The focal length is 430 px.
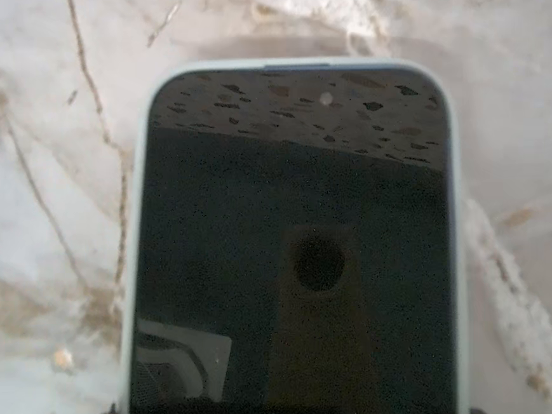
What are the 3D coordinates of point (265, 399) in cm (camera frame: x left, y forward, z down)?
(0.2, 9.1, 3.7)

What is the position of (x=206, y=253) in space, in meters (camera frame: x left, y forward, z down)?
(0.015, 0.095, 0.009)

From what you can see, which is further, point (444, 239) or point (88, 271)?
point (88, 271)

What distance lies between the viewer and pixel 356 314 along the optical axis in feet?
0.298

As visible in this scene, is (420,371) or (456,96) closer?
(420,371)

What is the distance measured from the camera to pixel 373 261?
9.2 cm

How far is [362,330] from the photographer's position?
0.090 metres

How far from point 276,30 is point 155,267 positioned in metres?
0.067

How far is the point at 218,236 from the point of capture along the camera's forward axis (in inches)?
3.74

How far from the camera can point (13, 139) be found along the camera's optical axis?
121 millimetres

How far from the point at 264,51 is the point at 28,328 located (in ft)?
0.300

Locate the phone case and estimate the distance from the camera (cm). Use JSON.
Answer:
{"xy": [132, 275], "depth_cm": 9.7}

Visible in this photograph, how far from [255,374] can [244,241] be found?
0.086 ft

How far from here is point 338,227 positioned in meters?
0.093

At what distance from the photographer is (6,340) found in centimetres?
11.3

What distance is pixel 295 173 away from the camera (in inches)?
3.72

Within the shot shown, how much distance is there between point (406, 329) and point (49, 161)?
10.0 cm

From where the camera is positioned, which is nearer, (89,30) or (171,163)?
(171,163)
